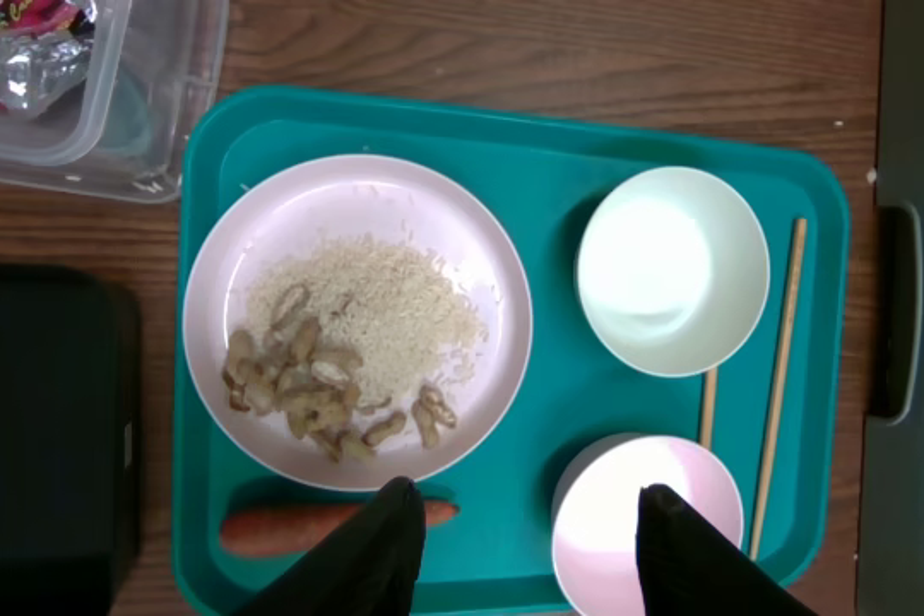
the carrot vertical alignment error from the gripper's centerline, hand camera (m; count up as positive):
-0.165
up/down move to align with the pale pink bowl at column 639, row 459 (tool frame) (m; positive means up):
-0.173
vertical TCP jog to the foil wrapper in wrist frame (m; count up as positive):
0.076
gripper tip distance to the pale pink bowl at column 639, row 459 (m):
0.280
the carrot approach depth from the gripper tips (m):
0.142
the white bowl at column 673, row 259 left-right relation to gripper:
right
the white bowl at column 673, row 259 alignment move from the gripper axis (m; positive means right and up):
0.092, -0.058
